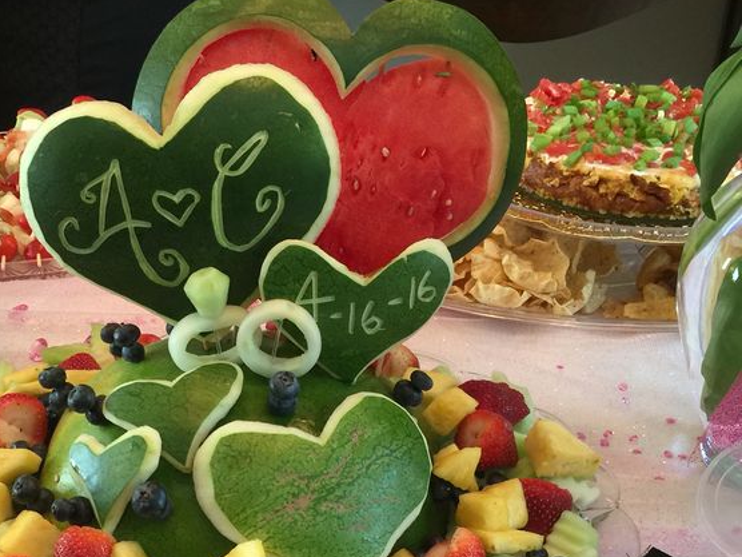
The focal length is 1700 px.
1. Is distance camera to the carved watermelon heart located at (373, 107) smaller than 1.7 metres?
yes
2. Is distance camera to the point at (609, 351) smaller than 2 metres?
yes
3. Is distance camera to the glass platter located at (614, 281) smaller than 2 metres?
yes
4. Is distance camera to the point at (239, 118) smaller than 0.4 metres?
no
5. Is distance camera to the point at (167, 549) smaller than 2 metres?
yes
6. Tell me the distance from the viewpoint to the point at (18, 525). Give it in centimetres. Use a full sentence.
The distance from the camera to the point at (18, 525) is 92.3 centimetres.
